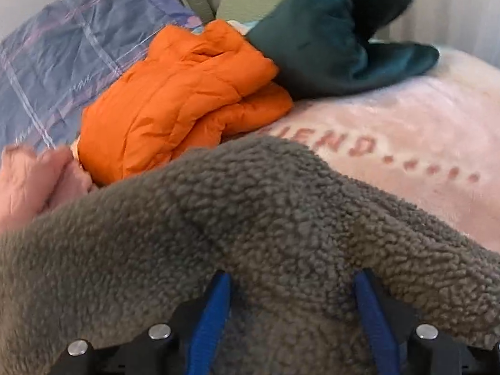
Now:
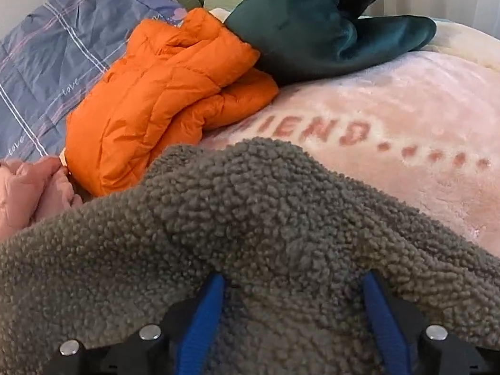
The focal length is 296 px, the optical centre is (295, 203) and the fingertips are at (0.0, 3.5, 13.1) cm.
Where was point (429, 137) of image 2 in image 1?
[428, 153]
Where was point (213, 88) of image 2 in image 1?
[235, 96]
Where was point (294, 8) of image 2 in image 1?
[315, 30]
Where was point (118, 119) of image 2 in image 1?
[146, 116]
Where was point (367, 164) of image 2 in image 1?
[373, 173]
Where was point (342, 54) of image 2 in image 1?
[354, 76]
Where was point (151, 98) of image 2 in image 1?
[179, 100]
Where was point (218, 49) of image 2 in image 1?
[243, 61]
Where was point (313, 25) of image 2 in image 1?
[331, 48]
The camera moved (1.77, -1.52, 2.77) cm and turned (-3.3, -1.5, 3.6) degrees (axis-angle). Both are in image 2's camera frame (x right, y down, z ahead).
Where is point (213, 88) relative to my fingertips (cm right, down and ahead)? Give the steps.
Match in image 1: (235, 96)
Lens distortion: too large to triangulate
Estimated depth ≈ 27.6 cm
Right of the camera ≈ -8.4 cm
Down from the camera ≈ -11.8 cm
From the fingertips = (right, down, depth) - fingertips = (-8.4, -11.8, 27.6) - (0.0, 3.5, 13.1) = (-8.4, -15.3, 14.5) cm
Between the fingers? no
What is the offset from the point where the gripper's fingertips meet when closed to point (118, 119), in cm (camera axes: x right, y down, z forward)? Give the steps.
Match in image 1: (146, 116)
Lens distortion: too large to triangulate
Estimated depth ≈ 24.7 cm
Right of the camera ≈ -17.6 cm
Down from the camera ≈ -8.4 cm
From the fingertips = (right, down, depth) - fingertips = (-17.6, -8.4, 24.7) - (0.0, 3.5, 13.1) = (-17.6, -11.9, 11.6) cm
Between the fingers? no
